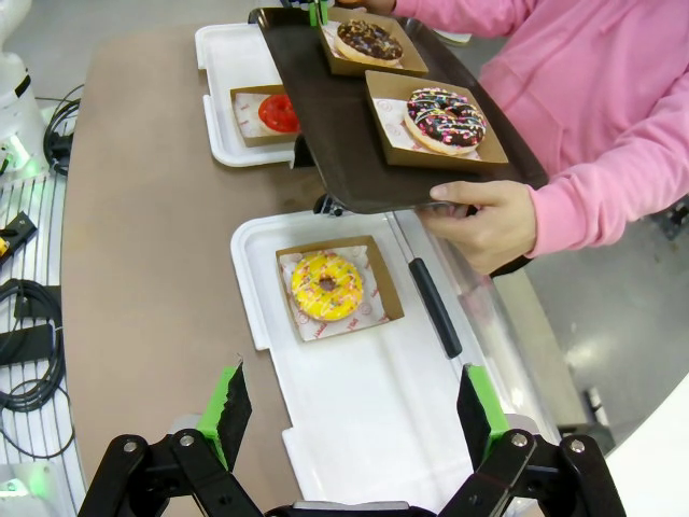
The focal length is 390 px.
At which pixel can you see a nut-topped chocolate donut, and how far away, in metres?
[368,41], 0.436 metres

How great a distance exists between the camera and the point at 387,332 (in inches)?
20.48

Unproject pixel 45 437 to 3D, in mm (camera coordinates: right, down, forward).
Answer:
(-481, 272, 448)

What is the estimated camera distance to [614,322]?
1.907 meters

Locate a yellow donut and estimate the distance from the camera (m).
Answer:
[326,285], 0.497 m

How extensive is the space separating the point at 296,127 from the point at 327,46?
21.5cm

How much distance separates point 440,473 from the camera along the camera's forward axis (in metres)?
0.444

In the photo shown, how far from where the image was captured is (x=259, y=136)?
2.011 ft

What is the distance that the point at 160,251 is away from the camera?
19.66 inches

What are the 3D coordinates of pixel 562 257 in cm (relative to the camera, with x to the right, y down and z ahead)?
(126.4, -6.1, 202.6)

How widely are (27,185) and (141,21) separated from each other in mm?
2025

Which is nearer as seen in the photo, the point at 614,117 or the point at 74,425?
the point at 74,425

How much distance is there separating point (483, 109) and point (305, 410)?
44.9cm

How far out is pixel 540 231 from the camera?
0.354 meters

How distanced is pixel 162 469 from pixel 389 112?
39.2 centimetres

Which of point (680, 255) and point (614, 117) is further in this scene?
point (680, 255)

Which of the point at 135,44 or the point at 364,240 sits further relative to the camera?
the point at 135,44

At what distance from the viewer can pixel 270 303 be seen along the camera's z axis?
1.619ft

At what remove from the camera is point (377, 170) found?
1.233ft
